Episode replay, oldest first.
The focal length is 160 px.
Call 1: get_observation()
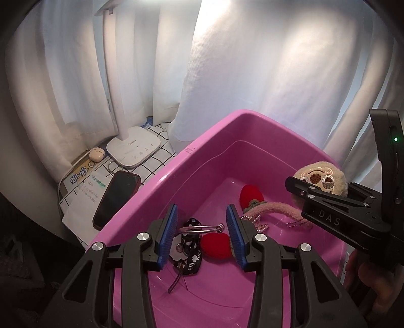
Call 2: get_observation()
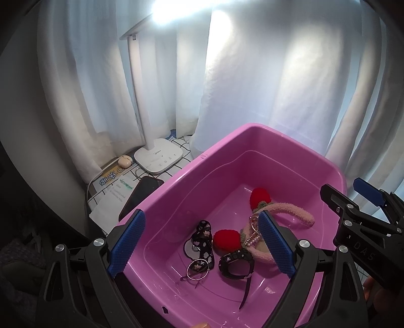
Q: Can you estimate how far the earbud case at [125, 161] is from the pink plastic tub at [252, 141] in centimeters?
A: approx. 39.2 cm
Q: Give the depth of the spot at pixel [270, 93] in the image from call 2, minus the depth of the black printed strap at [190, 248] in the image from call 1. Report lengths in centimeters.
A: 4.3 cm
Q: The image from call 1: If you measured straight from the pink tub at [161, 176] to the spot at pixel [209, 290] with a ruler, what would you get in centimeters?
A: approx. 23.7 cm
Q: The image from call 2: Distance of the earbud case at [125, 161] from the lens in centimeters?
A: approx. 46.8 cm
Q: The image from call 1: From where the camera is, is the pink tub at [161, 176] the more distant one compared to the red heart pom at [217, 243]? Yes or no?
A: no
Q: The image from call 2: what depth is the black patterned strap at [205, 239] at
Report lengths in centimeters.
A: approx. 29.8 cm
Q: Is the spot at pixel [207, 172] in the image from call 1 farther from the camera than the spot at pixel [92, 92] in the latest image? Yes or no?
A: no
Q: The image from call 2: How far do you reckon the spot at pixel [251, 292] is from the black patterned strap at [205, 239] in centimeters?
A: approx. 15.9 cm
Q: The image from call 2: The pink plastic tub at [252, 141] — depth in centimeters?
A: approx. 33.0 cm
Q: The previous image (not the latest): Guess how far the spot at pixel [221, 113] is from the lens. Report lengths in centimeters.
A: approx. 31.9 cm
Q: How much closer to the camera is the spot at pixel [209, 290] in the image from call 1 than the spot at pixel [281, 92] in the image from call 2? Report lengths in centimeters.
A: 3.7 cm
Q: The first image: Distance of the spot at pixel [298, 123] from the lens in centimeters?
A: approx. 24.1 cm
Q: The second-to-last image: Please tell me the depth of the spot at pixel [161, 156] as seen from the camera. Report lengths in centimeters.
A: approx. 41.3 cm
